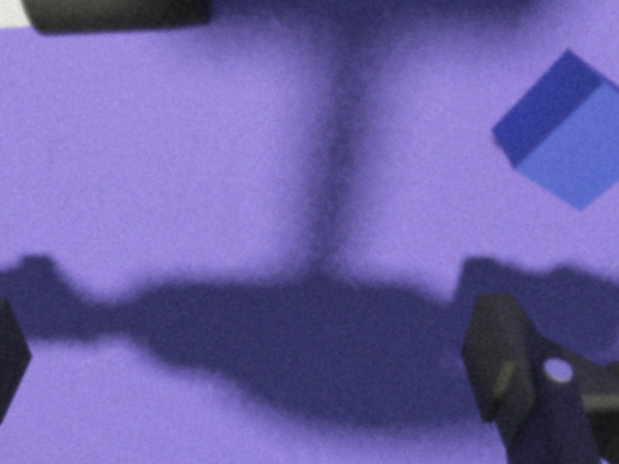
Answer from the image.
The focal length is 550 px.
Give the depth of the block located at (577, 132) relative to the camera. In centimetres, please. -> ~9.8 centimetres
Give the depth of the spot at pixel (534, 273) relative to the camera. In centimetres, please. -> ~14.1 centimetres
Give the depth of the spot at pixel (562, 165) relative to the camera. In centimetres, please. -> ~10.2 centimetres
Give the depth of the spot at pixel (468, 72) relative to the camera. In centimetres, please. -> ~10.7 centimetres
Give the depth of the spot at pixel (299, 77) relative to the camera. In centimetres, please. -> ~10.7 centimetres
